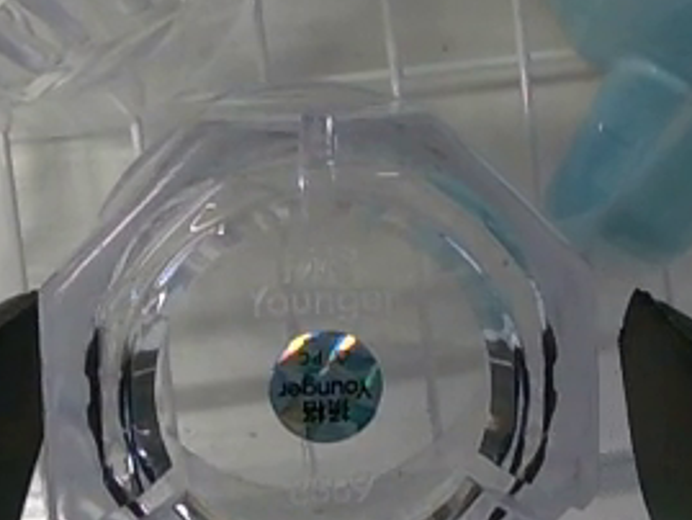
Quick check: how far is pixel (x=389, y=510) from pixel (x=106, y=14)? Report lengths in cm.

6.9

How far is pixel (x=533, y=109) from me, looking through this camera? Report lengths in cm.

24.6

From the camera's point of view, is pixel (x=189, y=423) more than 10 centimeters away?

yes

In this picture, how far from the camera is pixel (x=389, y=510)? Report lengths in cm.

12.0

